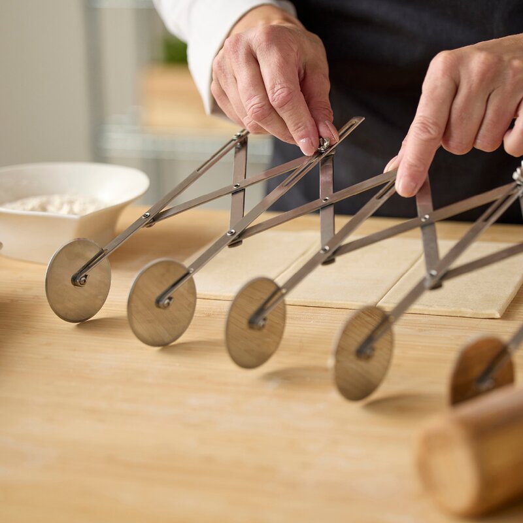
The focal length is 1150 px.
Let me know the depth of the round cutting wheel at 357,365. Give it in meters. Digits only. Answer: 0.640
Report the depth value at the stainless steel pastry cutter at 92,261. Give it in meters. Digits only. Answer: 0.758
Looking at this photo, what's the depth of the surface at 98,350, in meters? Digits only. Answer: 0.722
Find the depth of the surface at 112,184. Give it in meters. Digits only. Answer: 0.997
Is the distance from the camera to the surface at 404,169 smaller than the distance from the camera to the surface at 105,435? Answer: nope
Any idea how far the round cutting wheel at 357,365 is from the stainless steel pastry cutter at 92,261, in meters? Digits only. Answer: 0.211
